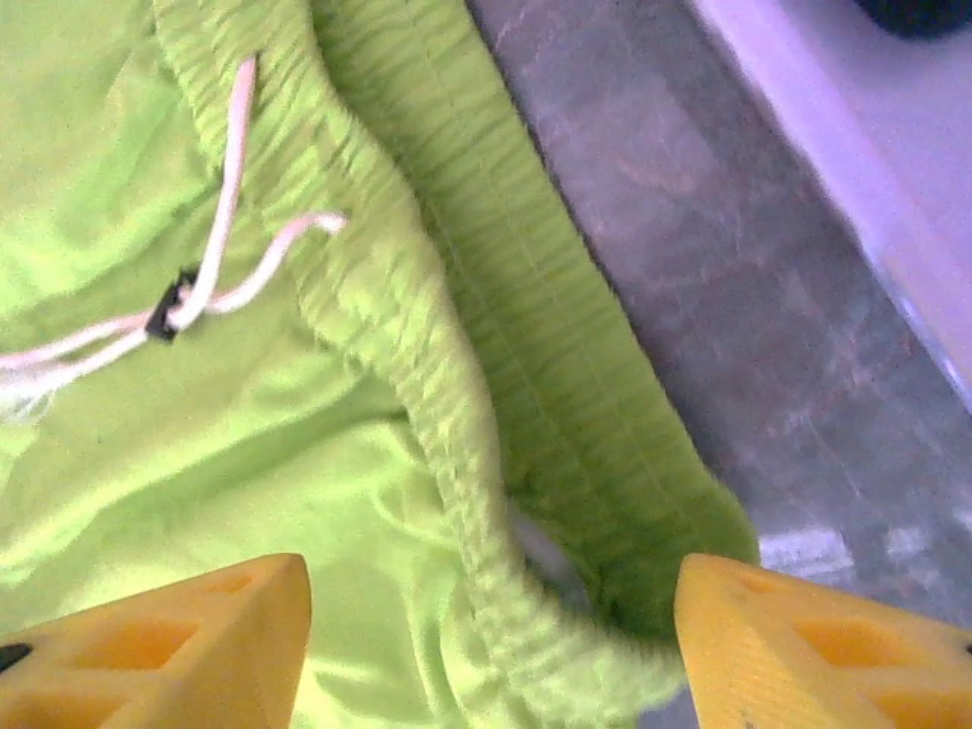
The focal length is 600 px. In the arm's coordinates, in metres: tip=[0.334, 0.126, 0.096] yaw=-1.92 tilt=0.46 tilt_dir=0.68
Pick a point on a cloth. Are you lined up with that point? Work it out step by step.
Cloth: at (436, 365)
Going straight down, the gripper lands at: (597, 438)
Offset right in the picture ~ -0.035 m
Offset up in the picture ~ 0.021 m
Picture right, in the arm's axes = (cos(yaw), sin(yaw)) = (cos(-1.92), sin(-1.92)) = (-0.342, -0.940)
Picture up, in the arm's axes = (-sin(yaw), cos(yaw)) = (0.940, -0.342)
Move = offset right * picture right + offset up * picture up = -0.035 * (-0.342, -0.940) + 0.021 * (0.940, -0.342) = (0.032, 0.026) m
Target = tip + move = (0.334, 0.126) + (0.032, 0.026) = (0.366, 0.152) m
Distance to move = sqrt(0.032**2 + 0.026**2) = 0.041 m
Lined up (within 0.02 m)? 0.041 >= 0.02, so no
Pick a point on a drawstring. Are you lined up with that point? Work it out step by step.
Drawstring: at (32, 375)
Going straight down, the gripper lands at: (597, 438)
Offset right in the picture ~ -0.212 m
Offset up in the picture ~ 0.000 m
Picture right, in the arm's axes = (cos(yaw), sin(yaw)) = (cos(-1.92), sin(-1.92)) = (-0.342, -0.940)
Picture up, in the arm's axes = (-sin(yaw), cos(yaw)) = (0.940, -0.342)
Move = offset right * picture right + offset up * picture up = -0.212 * (-0.342, -0.940) + 0.000 * (0.940, -0.342) = (0.073, 0.199) m
Target = tip + move = (0.334, 0.126) + (0.073, 0.199) = (0.407, 0.325) m
Distance to move = sqrt(0.073**2 + 0.199**2) = 0.212 m
Lined up (within 0.02 m)? 0.212 >= 0.02, so no
